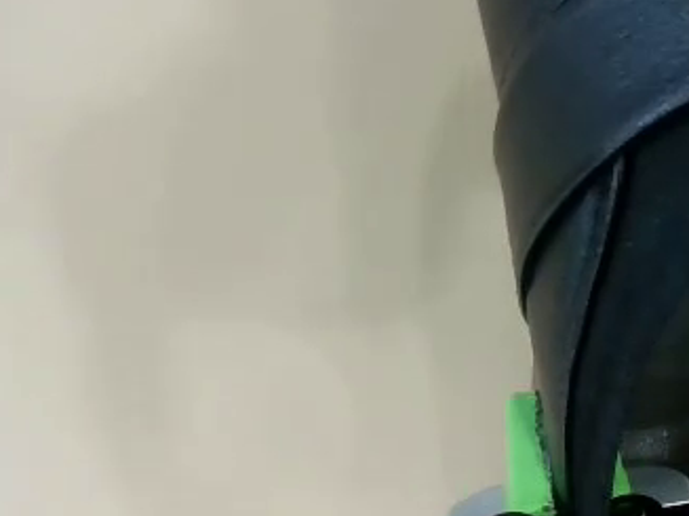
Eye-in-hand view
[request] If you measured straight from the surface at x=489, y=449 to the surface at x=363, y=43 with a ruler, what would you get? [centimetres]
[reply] 25.7 cm
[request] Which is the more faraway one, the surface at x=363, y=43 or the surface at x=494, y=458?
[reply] the surface at x=494, y=458
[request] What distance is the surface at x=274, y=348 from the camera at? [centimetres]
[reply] 44.1 cm
